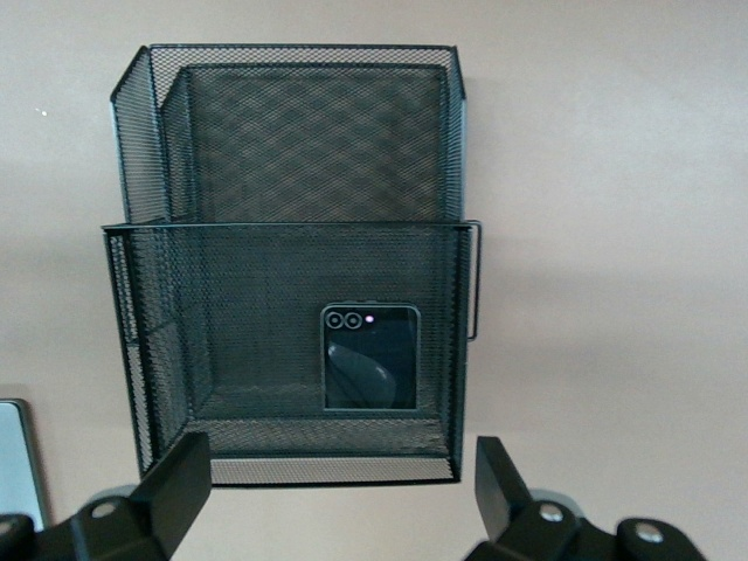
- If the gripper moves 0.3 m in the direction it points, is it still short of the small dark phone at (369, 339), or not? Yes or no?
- No.
